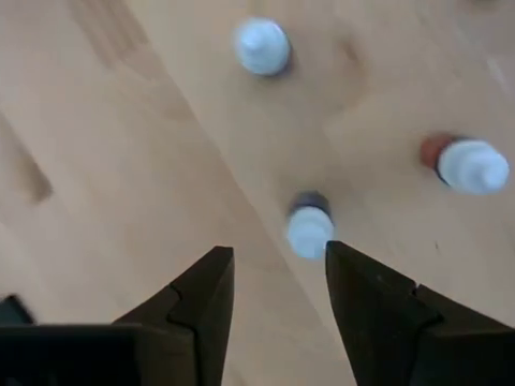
1. Moving your eyes downward from the top of the picture, which do you hit first: the small bottle at pixel 311,225 or the white cap at pixel 473,165?
the white cap
2. Suppose the image is mirrored top-to-bottom; is the small bottle at pixel 311,225 then positioned higher in it than the white cap at pixel 473,165?
yes
3. Which direction, left or right from the camera's perspective, does the white cap at pixel 473,165 travel if someone pushes it directly away from the small bottle at pixel 311,225?
right
4. Which direction, right or left, do you sweep the white cap at pixel 473,165 to get it closer to the gripper, as the camera sees it?
left
